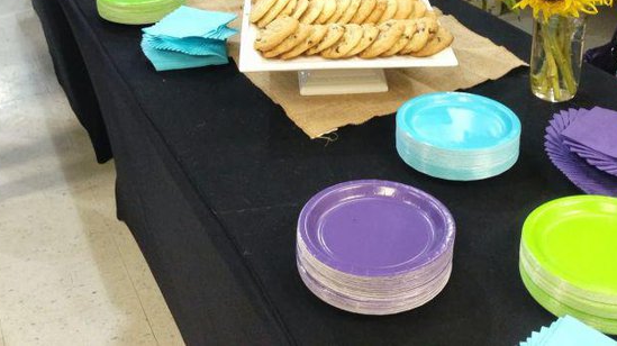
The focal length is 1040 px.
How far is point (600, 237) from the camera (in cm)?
119.7
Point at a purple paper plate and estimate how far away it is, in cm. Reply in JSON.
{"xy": [375, 228], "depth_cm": 122.0}
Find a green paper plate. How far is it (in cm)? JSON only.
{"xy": [609, 247], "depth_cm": 118.3}
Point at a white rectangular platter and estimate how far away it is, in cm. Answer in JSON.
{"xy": [328, 64], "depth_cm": 150.1}
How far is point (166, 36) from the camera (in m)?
1.634
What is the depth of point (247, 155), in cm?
141.7
